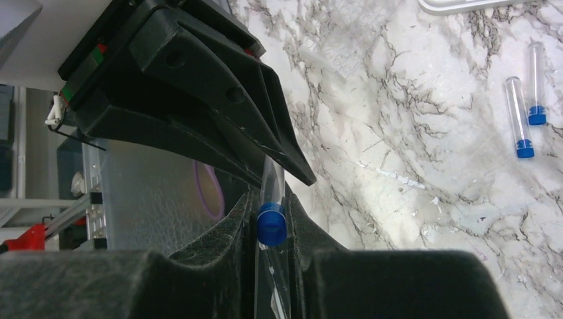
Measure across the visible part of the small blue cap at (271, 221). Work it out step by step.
Real size ~ 1.8 cm
Opposite edges: (271, 203), (271, 245)
Apparent size = 245 - 203 = 42 px
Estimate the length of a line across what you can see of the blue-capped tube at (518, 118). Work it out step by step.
Real size ~ 8.3 cm
Opposite edges: (511, 77), (526, 157)
Apparent size = sqrt((526 - 511)**2 + (157 - 77)**2) = 81 px
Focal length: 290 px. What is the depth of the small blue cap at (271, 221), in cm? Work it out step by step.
Depth = focal length * real size / apparent size = 290 * 1.8 / 42 = 12.4 cm
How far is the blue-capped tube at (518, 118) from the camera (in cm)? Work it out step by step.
Depth = focal length * real size / apparent size = 290 * 8.3 / 81 = 29.7 cm
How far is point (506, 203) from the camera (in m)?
0.28
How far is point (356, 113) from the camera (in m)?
0.38
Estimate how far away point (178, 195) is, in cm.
55.5
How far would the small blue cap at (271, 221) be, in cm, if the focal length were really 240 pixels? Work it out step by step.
Depth = focal length * real size / apparent size = 240 * 1.8 / 42 = 10.3 cm
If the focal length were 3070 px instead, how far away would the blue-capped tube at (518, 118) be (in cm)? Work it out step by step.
Depth = focal length * real size / apparent size = 3070 * 8.3 / 81 = 314.6 cm
